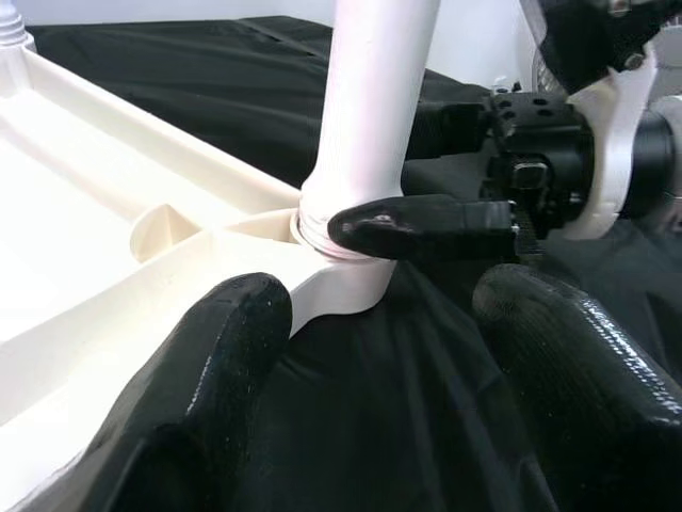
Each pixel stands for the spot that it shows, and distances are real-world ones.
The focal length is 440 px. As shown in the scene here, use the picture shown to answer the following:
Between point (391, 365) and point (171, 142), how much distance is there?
0.528 ft

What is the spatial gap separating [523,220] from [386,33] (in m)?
0.080

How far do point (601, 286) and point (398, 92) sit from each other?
17.3 cm

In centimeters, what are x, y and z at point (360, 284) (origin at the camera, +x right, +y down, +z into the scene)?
(0.7, 1.3, 19.2)

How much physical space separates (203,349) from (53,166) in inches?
9.18

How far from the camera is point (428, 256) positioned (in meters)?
0.158

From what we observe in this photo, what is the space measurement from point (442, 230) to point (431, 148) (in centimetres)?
7.9

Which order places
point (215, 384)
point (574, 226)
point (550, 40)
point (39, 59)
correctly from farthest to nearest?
point (39, 59) → point (574, 226) → point (550, 40) → point (215, 384)

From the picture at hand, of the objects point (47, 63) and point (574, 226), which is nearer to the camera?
point (574, 226)

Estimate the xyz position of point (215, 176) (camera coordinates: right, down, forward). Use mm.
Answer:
(-66, -40, 221)

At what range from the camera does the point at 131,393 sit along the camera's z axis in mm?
63

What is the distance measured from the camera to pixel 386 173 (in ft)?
0.558

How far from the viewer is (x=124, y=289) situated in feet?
0.458

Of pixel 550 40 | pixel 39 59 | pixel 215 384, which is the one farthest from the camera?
pixel 39 59

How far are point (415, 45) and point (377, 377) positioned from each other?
0.130 meters

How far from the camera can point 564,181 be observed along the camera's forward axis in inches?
6.46

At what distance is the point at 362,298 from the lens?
7.85 inches

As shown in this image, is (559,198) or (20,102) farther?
(20,102)

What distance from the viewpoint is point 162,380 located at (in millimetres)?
60

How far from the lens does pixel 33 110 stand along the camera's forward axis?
272mm

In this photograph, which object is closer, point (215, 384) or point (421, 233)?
point (215, 384)

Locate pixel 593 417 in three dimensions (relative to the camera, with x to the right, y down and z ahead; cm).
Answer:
(3.5, 2.3, 6.0)

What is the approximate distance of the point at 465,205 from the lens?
15.4cm
